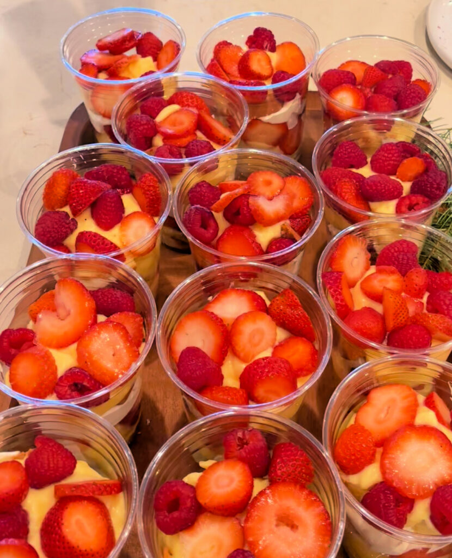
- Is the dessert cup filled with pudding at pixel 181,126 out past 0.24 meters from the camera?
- yes
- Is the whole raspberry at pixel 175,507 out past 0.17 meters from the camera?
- yes
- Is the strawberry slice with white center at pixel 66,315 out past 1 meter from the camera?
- no
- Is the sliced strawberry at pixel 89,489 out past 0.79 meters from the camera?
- no
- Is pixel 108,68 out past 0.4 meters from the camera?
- yes
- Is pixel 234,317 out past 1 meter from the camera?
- no
